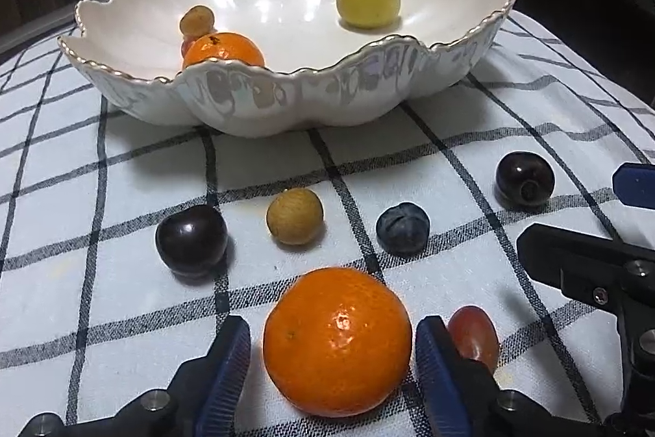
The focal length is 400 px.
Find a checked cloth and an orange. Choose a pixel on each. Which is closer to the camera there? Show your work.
Checked cloth: pixel (13, 301), depth ≈ 14.1 cm
Orange: pixel (337, 341), depth ≈ 9.9 cm
Comparison: 9.9 < 14.1
Closer to the camera: orange
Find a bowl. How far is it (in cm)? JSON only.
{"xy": [440, 65], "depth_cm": 16.2}
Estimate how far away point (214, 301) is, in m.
0.15
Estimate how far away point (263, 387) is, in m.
0.12
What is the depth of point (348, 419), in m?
0.12
